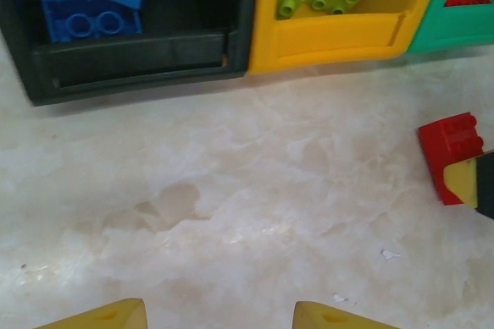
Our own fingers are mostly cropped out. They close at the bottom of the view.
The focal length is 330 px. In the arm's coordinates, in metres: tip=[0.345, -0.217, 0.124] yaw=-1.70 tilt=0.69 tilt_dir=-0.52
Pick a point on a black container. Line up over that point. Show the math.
Black container: at (138, 62)
Where the gripper would land: (163, 282)
Offset right in the picture ≈ -0.022 m
Offset up in the picture ≈ 0.116 m
Picture right, in the arm's axes = (cos(yaw), sin(yaw)) = (cos(-1.70), sin(-1.70)) = (-0.129, -0.992)
Picture up, in the arm's axes = (-sin(yaw), cos(yaw)) = (0.992, -0.129)
Move = offset right · picture right + offset up · picture up = -0.022 · (-0.129, -0.992) + 0.116 · (0.992, -0.129) = (0.118, 0.007) m
Target = tip + move = (0.345, -0.217) + (0.118, 0.007) = (0.463, -0.210) m
Distance to move = √(0.118² + 0.007²) = 0.118 m
Lined up before the move (within 0.02 m)? 0.118 ≥ 0.02, so no
